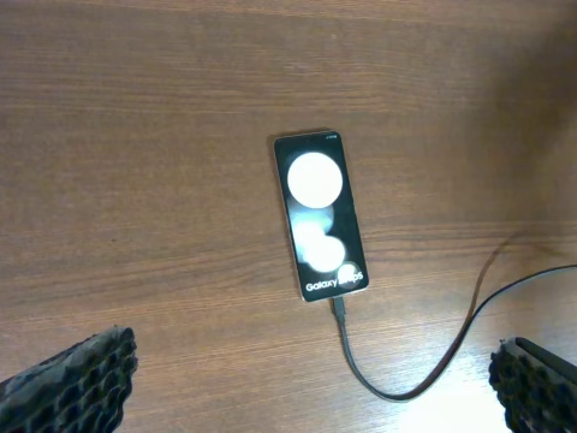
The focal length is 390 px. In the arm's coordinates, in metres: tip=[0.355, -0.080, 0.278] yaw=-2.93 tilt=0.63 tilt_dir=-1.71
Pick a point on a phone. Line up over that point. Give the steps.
Phone: pixel (326, 241)
Where the gripper would land: (246, 290)
Offset right in the image ≈ 0.077 m
Offset up in the image ≈ 0.050 m
Image right, in the arm's axes = (cos(yaw), sin(yaw)) = (cos(-2.93), sin(-2.93)) = (-0.978, -0.210)
Image up, in the arm's axes = (-sin(yaw), cos(yaw)) = (0.210, -0.978)
Move = offset right × image right + offset up × image up = 0.077 × (-0.978, -0.210) + 0.050 × (0.210, -0.978) = (-0.065, -0.065) m
New position = tip + move = (0.355, -0.080) + (-0.065, -0.065) = (0.290, -0.145) m
Length of the move = √((-0.065)² + (-0.065)²) = 0.092 m
Lined up already (within 0.02 m)? 0.092 ≥ 0.02, so no
